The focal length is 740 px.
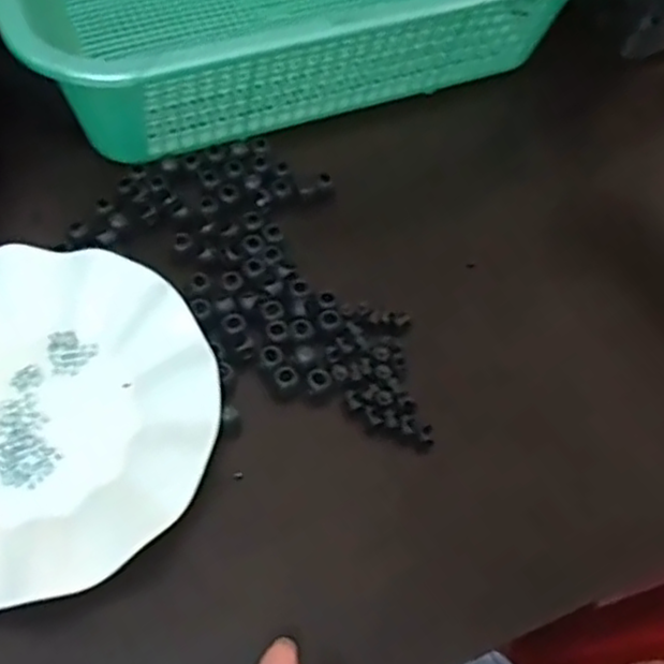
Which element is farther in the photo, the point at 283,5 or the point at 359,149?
the point at 283,5

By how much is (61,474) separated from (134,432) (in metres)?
0.040

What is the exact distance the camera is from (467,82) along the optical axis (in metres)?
0.538

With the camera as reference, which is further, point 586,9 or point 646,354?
point 586,9

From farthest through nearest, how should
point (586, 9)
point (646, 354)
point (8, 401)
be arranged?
point (586, 9) → point (646, 354) → point (8, 401)

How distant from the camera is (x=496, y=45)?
0.499m

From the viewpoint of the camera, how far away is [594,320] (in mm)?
508

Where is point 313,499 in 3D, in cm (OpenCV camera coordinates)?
(-1.0, 8.4, 37.2)

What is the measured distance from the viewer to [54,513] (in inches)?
13.51

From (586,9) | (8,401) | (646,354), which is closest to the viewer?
(8,401)

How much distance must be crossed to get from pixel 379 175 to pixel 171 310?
189 mm

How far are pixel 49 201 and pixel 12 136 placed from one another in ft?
0.143

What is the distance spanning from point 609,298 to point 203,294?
289 mm

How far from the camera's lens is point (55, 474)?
0.354m

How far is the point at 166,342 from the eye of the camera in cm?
38.9

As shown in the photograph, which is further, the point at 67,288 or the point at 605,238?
the point at 605,238

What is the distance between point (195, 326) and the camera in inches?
15.27

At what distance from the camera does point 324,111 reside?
491mm

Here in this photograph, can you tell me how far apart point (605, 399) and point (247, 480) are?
0.782 ft

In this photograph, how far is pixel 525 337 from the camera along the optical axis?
0.499 metres

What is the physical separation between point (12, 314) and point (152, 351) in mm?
79

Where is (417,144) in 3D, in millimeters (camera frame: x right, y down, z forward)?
(59, -131, 522)

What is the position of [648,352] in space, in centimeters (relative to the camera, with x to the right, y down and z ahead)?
(20.5, 1.3, 49.5)
